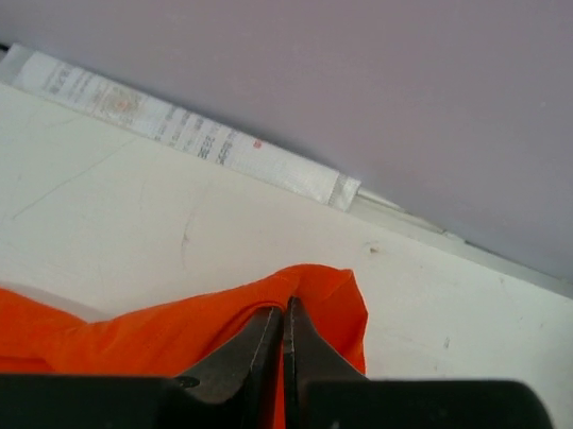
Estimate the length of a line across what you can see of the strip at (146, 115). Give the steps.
Physical span ≈ 32.3 cm
Opposite edges: (2, 60), (356, 195)
Apparent span = √((356 − 2)² + (195 − 60)²) = 379 px
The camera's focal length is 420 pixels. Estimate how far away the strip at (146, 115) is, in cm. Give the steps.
Distance from the camera = focal length × physical span ÷ apparent span = 420 × 32.3 ÷ 379 = 35.8 cm
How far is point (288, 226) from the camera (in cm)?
30.2
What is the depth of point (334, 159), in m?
0.331
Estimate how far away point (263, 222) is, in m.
0.302
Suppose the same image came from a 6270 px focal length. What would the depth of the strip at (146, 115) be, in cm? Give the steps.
Distance from the camera = focal length × physical span ÷ apparent span = 6270 × 32.3 ÷ 379 = 534.4 cm
